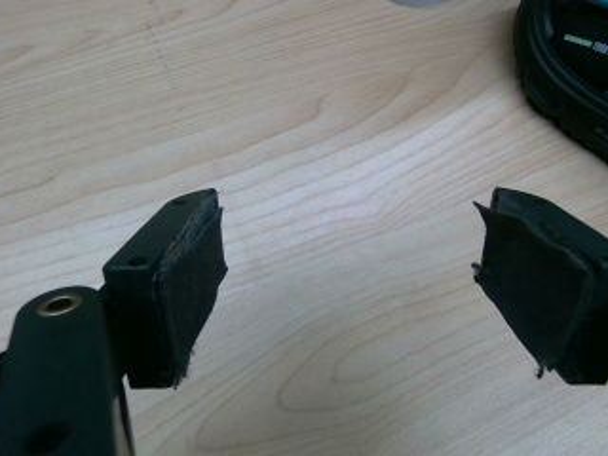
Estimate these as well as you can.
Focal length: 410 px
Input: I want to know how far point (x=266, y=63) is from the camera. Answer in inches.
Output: 9.0
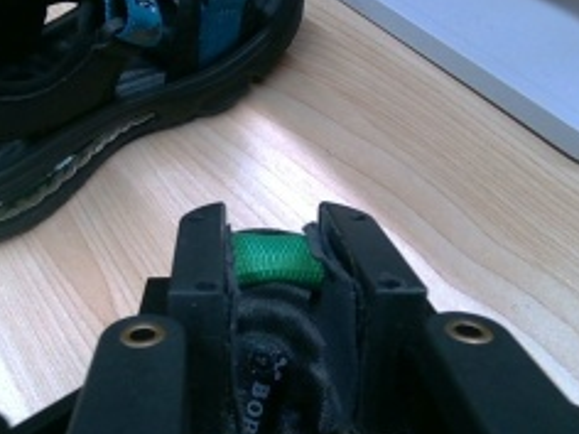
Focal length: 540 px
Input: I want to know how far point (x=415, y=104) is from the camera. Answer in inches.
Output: 9.8
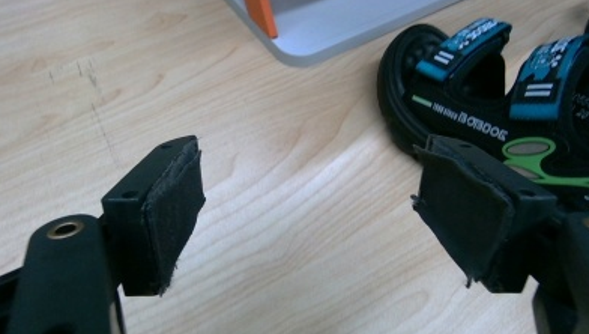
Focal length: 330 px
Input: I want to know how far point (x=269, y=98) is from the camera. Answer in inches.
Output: 9.7
